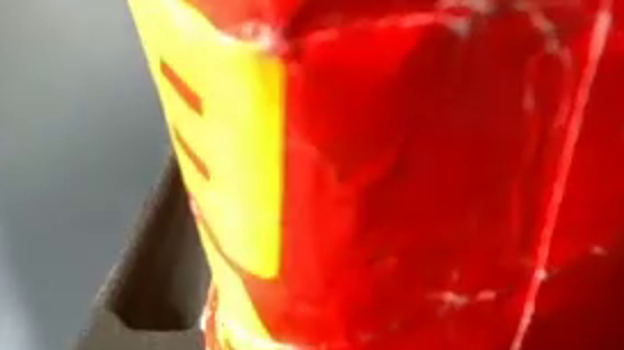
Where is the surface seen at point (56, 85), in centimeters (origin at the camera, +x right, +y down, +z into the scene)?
(-9.6, -3.4, 28.3)

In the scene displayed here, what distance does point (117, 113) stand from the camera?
0.27 meters

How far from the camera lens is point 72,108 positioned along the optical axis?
0.901 ft

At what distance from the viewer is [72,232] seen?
239 millimetres

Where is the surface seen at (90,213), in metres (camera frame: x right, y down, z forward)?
(-0.071, 0.012, 0.244)

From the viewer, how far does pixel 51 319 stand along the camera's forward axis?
0.22m

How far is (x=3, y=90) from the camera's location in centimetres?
28.3

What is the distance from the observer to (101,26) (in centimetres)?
30.4

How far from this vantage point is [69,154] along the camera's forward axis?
0.26 m

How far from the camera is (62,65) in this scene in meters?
0.29

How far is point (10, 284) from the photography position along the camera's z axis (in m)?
0.23
